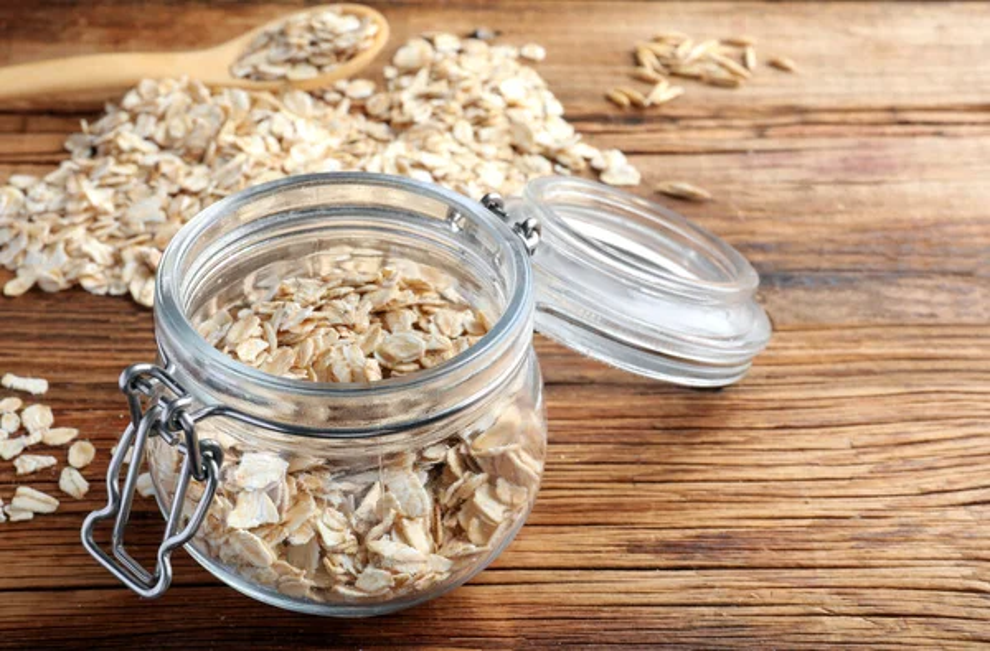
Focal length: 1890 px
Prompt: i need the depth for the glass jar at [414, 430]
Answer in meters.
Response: 0.467 m

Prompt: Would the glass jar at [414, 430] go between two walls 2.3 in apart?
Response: nope

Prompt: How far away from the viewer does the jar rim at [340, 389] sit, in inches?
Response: 17.7 in

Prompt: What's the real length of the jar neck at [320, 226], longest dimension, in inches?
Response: 3.9 in

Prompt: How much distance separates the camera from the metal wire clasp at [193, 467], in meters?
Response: 0.455 m

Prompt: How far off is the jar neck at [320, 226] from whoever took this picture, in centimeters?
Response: 52.4 cm

